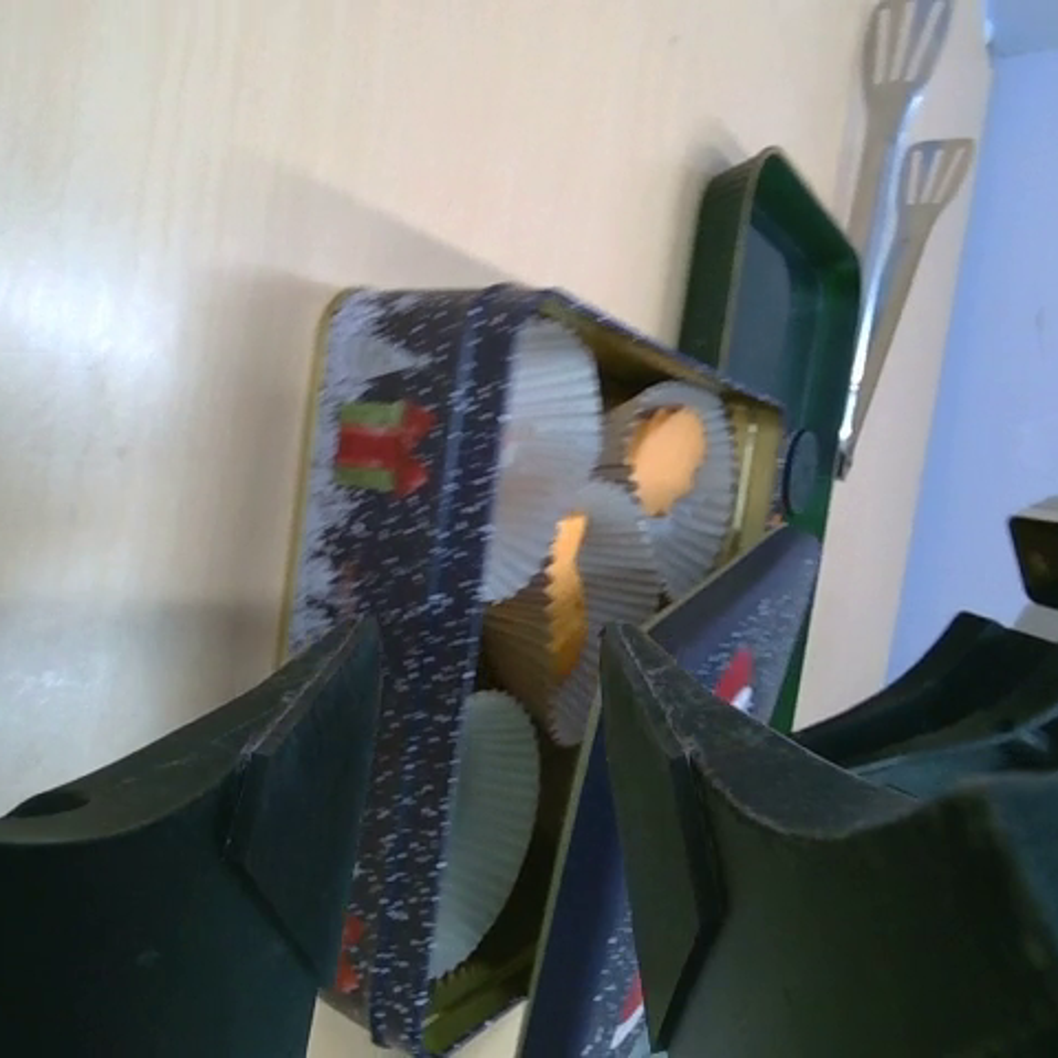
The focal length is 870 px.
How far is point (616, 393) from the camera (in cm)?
25.3
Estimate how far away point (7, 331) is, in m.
0.14
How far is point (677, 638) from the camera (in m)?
0.19
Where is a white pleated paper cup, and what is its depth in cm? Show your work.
Position in the image: (497, 759)
Endpoints: (474, 949), (507, 698)
Span in the image = √((507 - 474)² + (949 - 698)²) = 253 px
Physical span ≈ 5.9 cm
Distance = focal length × physical span / span in the image = 870 × 5.9 / 253 = 20.3 cm
